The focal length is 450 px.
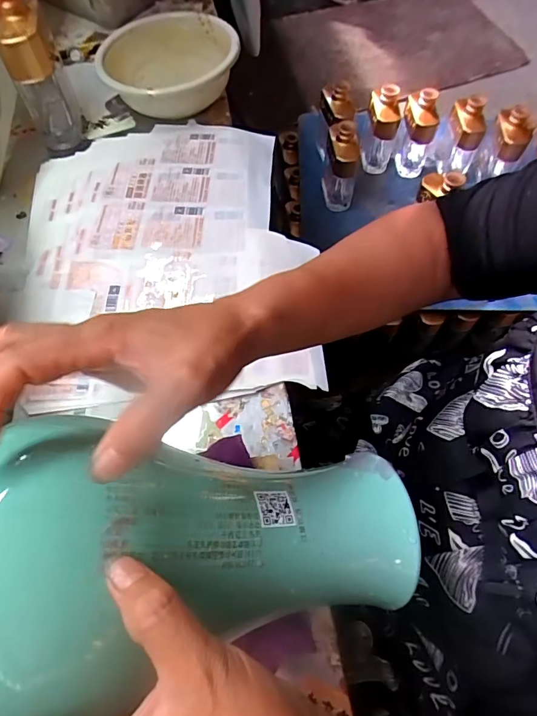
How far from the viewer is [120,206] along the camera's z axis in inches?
21.48

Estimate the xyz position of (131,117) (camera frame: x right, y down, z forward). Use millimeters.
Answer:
(-196, -345, 643)

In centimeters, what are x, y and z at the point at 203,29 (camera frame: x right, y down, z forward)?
(-9.3, -47.6, 64.9)

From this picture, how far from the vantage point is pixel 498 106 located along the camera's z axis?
169.5 centimetres

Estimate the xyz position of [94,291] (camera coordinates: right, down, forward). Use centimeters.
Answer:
(-19.3, -7.4, 50.0)

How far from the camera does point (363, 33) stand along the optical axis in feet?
5.900

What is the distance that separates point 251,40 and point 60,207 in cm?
62.5

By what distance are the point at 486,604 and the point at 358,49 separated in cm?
201.6

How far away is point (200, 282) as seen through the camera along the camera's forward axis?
501mm

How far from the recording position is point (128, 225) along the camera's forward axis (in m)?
0.536

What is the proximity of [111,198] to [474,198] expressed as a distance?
16.59 inches

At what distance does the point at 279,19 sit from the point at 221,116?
5.336 ft

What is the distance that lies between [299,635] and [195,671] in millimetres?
172

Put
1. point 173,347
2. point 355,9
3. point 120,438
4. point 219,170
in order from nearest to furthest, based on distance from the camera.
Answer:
point 120,438 < point 173,347 < point 219,170 < point 355,9

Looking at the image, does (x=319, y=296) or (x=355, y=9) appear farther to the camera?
(x=355, y=9)

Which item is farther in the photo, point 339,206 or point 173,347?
point 339,206

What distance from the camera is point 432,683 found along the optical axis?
381 mm

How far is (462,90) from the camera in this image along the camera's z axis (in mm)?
1676

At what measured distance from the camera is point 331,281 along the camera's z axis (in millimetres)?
294

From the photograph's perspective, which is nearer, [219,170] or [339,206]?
[219,170]

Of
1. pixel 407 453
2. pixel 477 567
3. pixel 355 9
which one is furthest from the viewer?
pixel 355 9

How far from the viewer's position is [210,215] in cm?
54.3
